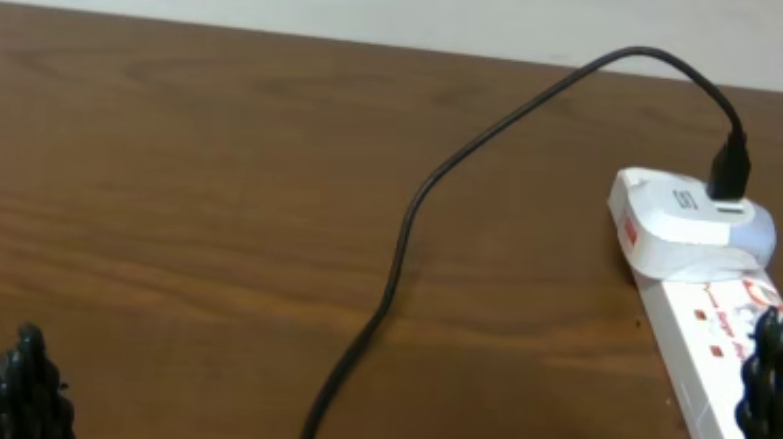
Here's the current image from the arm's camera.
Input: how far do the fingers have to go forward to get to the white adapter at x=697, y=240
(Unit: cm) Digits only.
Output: 20.9
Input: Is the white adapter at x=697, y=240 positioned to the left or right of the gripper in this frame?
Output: right
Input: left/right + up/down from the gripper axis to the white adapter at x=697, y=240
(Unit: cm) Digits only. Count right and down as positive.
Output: (14.4, 10.3)
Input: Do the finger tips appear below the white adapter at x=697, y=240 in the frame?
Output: yes
